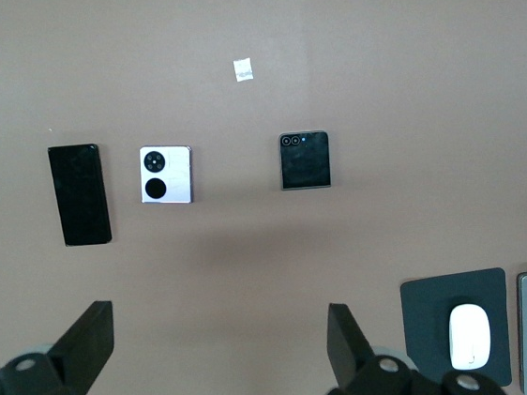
The length of the black flip phone at (76, 169) is what (cm)? Leave out the unit. 15.5
Depth estimate for the black flip phone at (76, 169), please. I need it in cm. Leave out the unit. 54.7
width of the black flip phone at (76, 169) (cm)? Leave out the unit. 7.5
